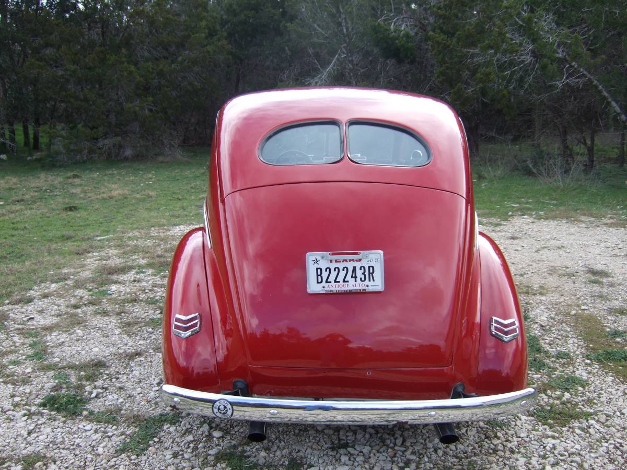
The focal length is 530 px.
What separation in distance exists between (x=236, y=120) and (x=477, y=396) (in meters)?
2.19

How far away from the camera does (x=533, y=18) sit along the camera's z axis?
12133 millimetres

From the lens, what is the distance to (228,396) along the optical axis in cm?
240

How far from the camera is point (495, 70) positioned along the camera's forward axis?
13.5m

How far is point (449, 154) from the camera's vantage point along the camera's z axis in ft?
10.6

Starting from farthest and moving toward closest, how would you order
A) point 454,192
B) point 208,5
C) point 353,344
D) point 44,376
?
point 208,5
point 44,376
point 454,192
point 353,344

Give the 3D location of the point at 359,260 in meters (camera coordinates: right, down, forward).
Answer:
(0.23, 0.13, 2.68)

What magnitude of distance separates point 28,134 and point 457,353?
22.5 m

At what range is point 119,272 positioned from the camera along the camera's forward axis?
6.00m

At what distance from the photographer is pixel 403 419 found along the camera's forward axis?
2.37 metres

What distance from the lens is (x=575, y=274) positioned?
5.77m

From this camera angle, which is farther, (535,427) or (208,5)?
(208,5)

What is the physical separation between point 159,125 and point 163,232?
13.7m

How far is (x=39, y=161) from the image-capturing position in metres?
19.0

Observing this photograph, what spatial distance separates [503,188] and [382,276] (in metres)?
10.6

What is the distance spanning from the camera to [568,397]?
133 inches

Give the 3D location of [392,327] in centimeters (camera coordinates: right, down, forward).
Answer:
(38, 45, 256)

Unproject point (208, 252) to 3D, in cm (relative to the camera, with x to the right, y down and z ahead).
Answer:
(-63, 10, 313)

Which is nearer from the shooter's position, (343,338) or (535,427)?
(343,338)

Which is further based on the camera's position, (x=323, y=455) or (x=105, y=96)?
(x=105, y=96)

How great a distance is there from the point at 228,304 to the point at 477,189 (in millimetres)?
10689

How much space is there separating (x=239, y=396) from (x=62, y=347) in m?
2.30

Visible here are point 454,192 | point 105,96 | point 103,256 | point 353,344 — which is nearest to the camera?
point 353,344
